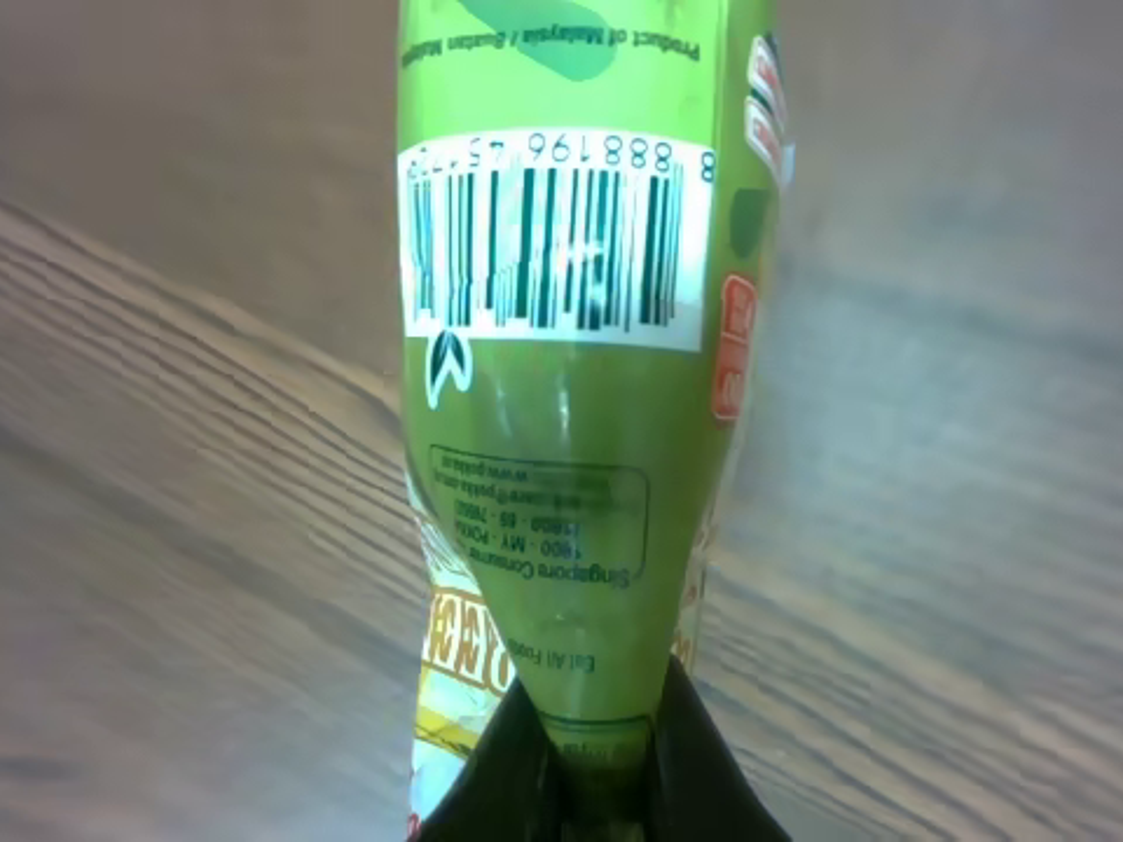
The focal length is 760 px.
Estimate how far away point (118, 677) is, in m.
0.254
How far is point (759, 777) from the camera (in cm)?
21.8
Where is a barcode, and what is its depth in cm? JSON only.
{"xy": [553, 214], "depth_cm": 7.3}
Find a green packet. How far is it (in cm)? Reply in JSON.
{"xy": [595, 155], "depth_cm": 7.2}
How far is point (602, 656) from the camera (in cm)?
7.4
